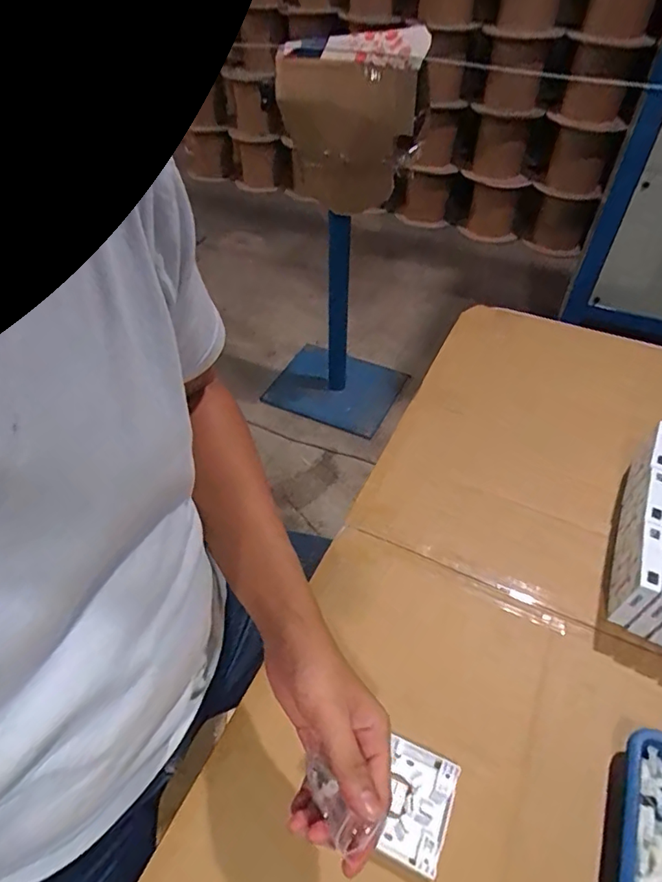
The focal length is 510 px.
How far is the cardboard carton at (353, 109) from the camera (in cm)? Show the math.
Endpoints: (350, 34), (350, 216)
Real span ≈ 42.7 cm
Apparent span = 216 - 34 = 182 px
Depth = focal length · real span / apparent span = 510 · 42.7 / 182 = 119.7 cm
